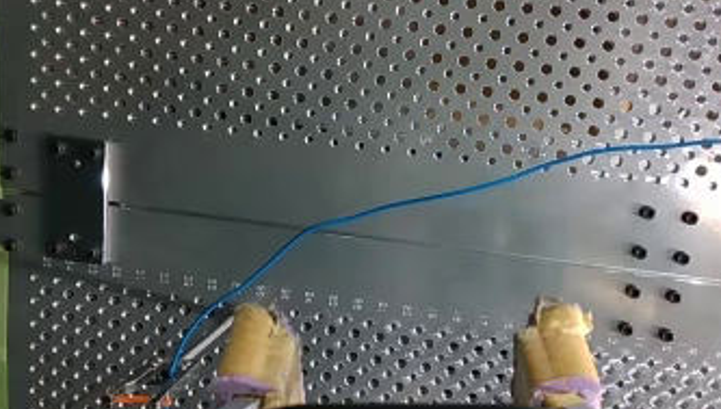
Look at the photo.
**Question:** what's the real distance pixel [128, 282] to pixel [384, 299]
A rough figure will do.
**Answer:** My estimate is 210 millimetres.

**Question:** Calculate the distance from pixel [379, 286] to pixel [676, 48]. A rough figure will do.
**Answer:** Just about 277 millimetres.

**Question:** i need the depth for pixel [676, 48]
A rough figure will do.
**Answer:** Estimated at 453 millimetres.

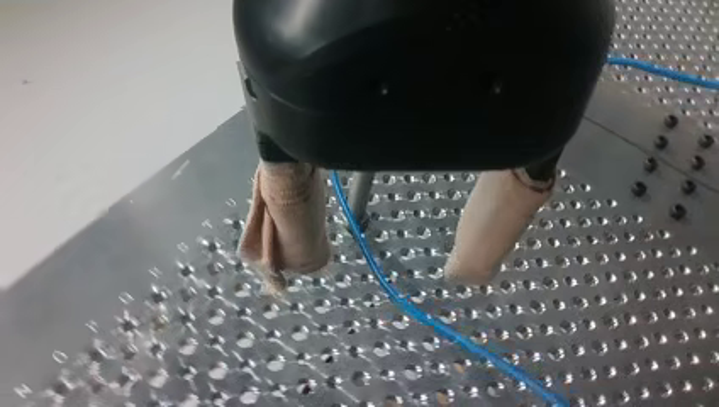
**Question:** what's the real distance pixel [50, 153] to pixel [89, 267]
A rough figure will do.
**Answer:** My estimate is 87 millimetres.

**Question:** Calculate the distance from pixel [404, 284] to pixel [373, 256]. A rough figure will do.
**Answer:** Just about 25 millimetres.

**Question:** i need the depth for pixel [50, 153]
A rough figure will do.
**Answer:** Estimated at 315 millimetres.

